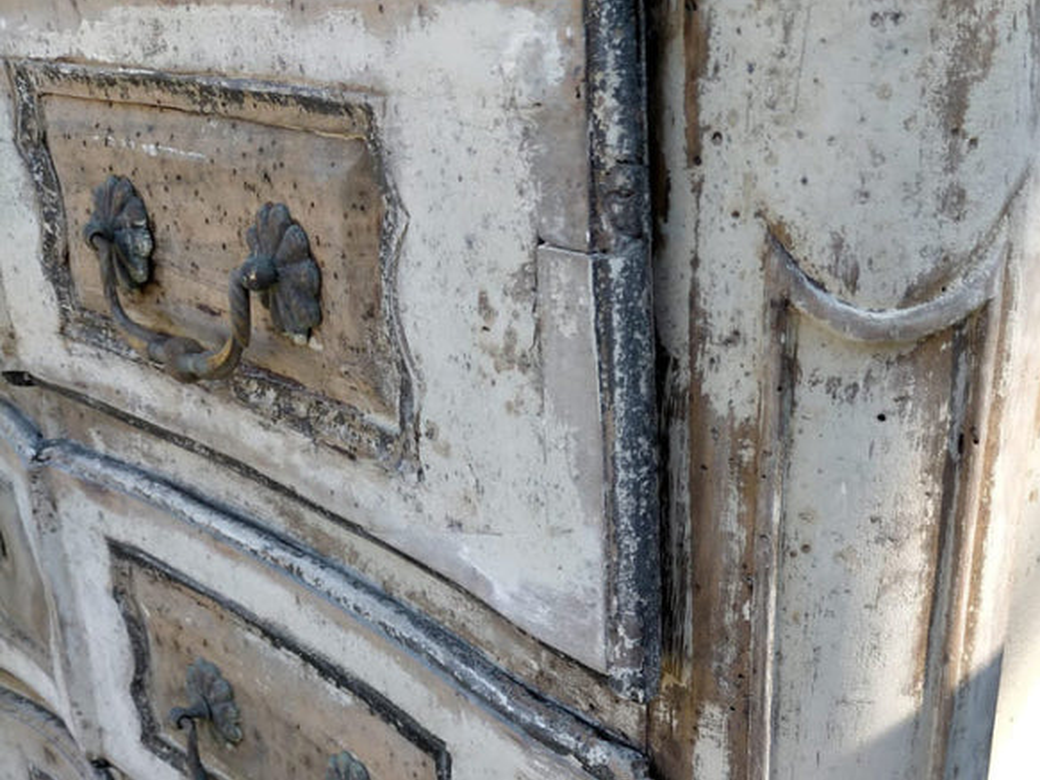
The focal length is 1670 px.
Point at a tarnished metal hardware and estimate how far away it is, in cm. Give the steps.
Position in the image: (257, 273)
Opposite edges: (86, 241), (320, 309)
Apparent size = sqrt((320 - 86)**2 + (309 - 241)**2) = 244 px
Real size ~ 10.5 cm
Depth = focal length * real size / apparent size = 1670 * 10.5 / 244 = 71.9 cm
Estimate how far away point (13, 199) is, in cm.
84.8
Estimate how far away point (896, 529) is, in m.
0.60
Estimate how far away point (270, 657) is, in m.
0.82
